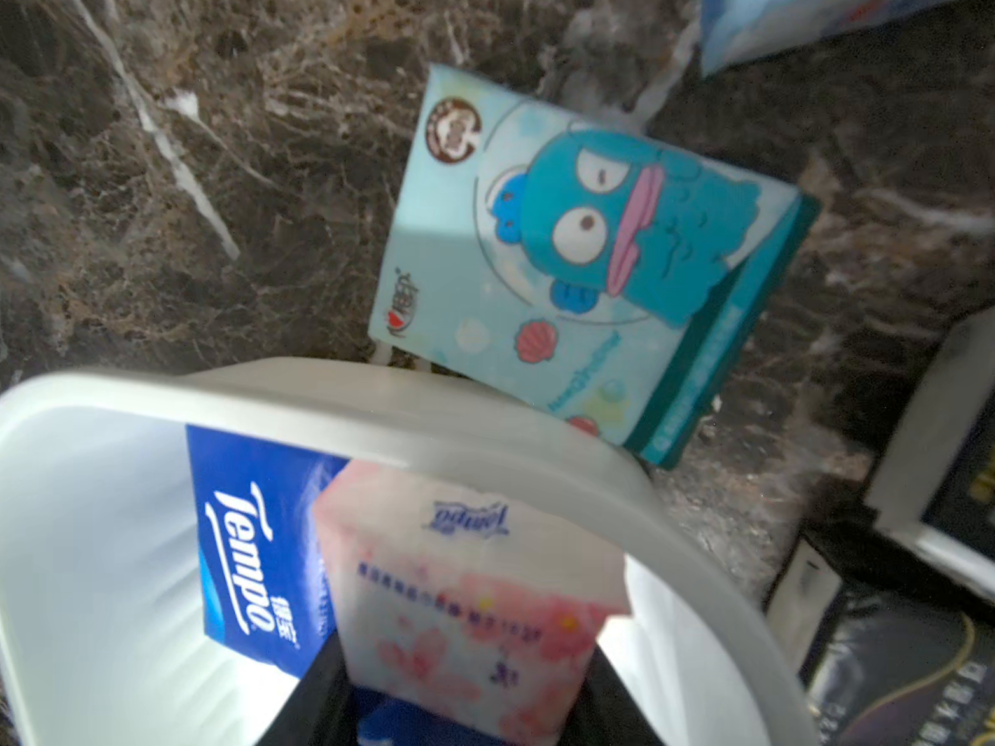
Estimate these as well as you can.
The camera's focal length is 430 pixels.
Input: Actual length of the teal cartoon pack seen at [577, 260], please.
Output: 7.0 centimeters
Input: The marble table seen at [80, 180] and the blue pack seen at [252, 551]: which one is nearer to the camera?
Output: the blue pack
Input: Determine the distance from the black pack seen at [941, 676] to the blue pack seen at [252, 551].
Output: 15.5 centimeters
